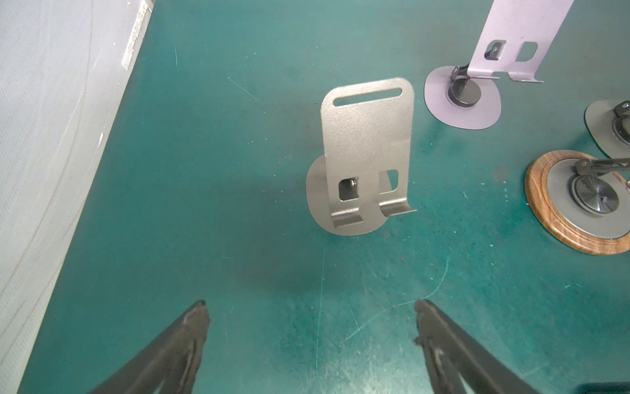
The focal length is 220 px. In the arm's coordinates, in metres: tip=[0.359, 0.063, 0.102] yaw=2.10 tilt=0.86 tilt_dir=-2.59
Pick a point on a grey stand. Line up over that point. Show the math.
Grey stand: at (353, 200)
Spot straight below the gripper: (312, 305)
Error right in the image ~ 0.030 m
Error up in the image ~ 0.065 m
Image right, in the arm's axes = (cos(yaw), sin(yaw)) = (cos(2.10), sin(2.10)) = (-0.505, 0.863)
Image up, in the arm's axes = (-sin(yaw), cos(yaw)) = (-0.863, -0.505)
Move = error right * image right + error up * image up = 0.030 * (-0.505, 0.863) + 0.065 * (-0.863, -0.505) = (-0.071, -0.007) m
New position = tip + move = (0.359, 0.063) + (-0.071, -0.007) = (0.288, 0.056) m
Length of the move = sqrt((-0.071)**2 + (-0.007)**2) = 0.071 m
Lined up before the move (within 0.02 m)? 0.071 >= 0.02, so no
